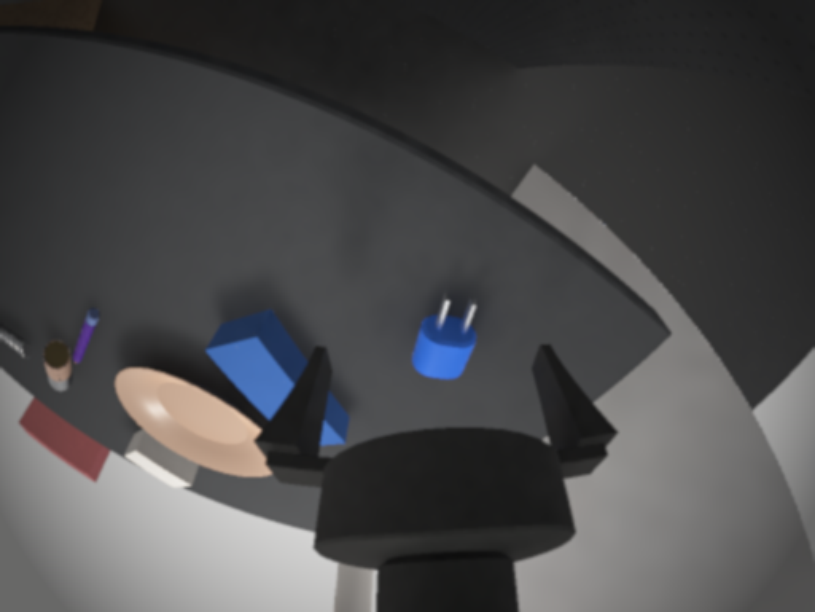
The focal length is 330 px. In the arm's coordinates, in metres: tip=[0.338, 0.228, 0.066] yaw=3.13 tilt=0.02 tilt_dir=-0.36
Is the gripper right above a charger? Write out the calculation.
Charger: pixel (444, 343)
Where the gripper would land: (433, 343)
Error right in the image: about 0.005 m
Error up in the image: about 0.000 m
Image right, in the arm's axes = (cos(yaw), sin(yaw)) = (cos(3.13), sin(3.13)) = (-1.000, 0.012)
Image up, in the arm's axes = (-sin(yaw), cos(yaw)) = (-0.012, -1.000)
Move = error right * image right + error up * image up = 0.005 * (-1.000, 0.012) + 0.000 * (-0.012, -1.000) = (-0.005, 0.000) m
New position = tip + move = (0.338, 0.228) + (-0.005, 0.000) = (0.333, 0.228) m
Length of the move = sqrt((-0.005)^2 + 0.000^2) = 0.005 m
Lined up (within 0.02 m)? 0.005 < 0.02, so yes
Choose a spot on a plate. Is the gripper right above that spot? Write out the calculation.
Plate: pixel (191, 421)
Where the gripper would land: (433, 343)
Error right in the image: about -0.219 m
Error up in the image: about -0.129 m
Image right, in the arm's axes = (cos(yaw), sin(yaw)) = (cos(3.13), sin(3.13)) = (-1.000, 0.012)
Image up, in the arm's axes = (-sin(yaw), cos(yaw)) = (-0.012, -1.000)
Move = error right * image right + error up * image up = -0.219 * (-1.000, 0.012) + (-0.129) * (-0.012, -1.000) = (0.221, 0.126) m
New position = tip + move = (0.338, 0.228) + (0.221, 0.126) = (0.559, 0.354) m
Length of the move = sqrt(0.221^2 + 0.126^2) = 0.254 m
Lined up (within 0.02 m)? 0.254 >= 0.02, so no
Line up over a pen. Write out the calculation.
Pen: pixel (85, 335)
Where the gripper would land: (433, 343)
Error right in the image: about -0.281 m
Error up in the image: about -0.017 m (measured in the arm's xy plane; from this camera angle, the point appears above the landing spot)
Image right, in the arm's axes = (cos(yaw), sin(yaw)) = (cos(3.13), sin(3.13)) = (-1.000, 0.012)
Image up, in the arm's axes = (-sin(yaw), cos(yaw)) = (-0.012, -1.000)
Move = error right * image right + error up * image up = -0.281 * (-1.000, 0.012) + (-0.017) * (-0.012, -1.000) = (0.281, 0.014) m
New position = tip + move = (0.338, 0.228) + (0.281, 0.014) = (0.619, 0.242) m
Length of the move = sqrt(0.281^2 + 0.014^2) = 0.281 m
Lined up before moving (within 0.02 m)? 0.281 >= 0.02, so no
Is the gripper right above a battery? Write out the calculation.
Battery: pixel (58, 364)
Where the gripper would land: (433, 343)
Error right in the image: about -0.358 m
Error up in the image: about -0.048 m
Image right, in the arm's axes = (cos(yaw), sin(yaw)) = (cos(3.13), sin(3.13)) = (-1.000, 0.012)
Image up, in the arm's axes = (-sin(yaw), cos(yaw)) = (-0.012, -1.000)
Move = error right * image right + error up * image up = -0.358 * (-1.000, 0.012) + (-0.048) * (-0.012, -1.000) = (0.359, 0.044) m
New position = tip + move = (0.338, 0.228) + (0.359, 0.044) = (0.697, 0.272) m
Length of the move = sqrt(0.359^2 + 0.044^2) = 0.362 m
Lined up (within 0.02 m)? 0.362 >= 0.02, so no
